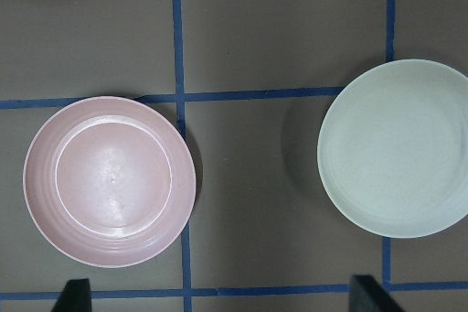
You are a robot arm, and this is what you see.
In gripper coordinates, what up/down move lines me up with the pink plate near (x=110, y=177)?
Down by 3.5 centimetres
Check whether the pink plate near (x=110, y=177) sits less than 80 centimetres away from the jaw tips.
Yes
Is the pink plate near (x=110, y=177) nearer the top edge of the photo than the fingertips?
Yes
